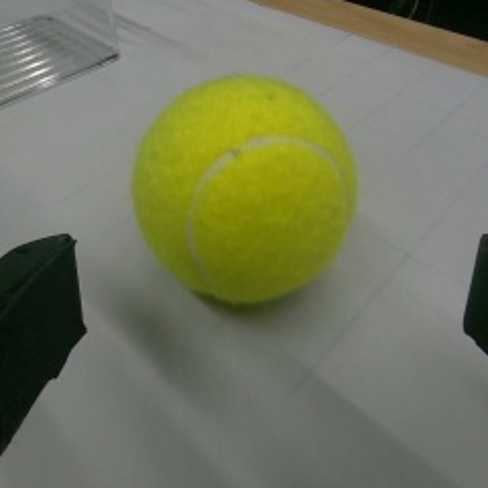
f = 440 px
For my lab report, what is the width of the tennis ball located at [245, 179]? 6.2 cm
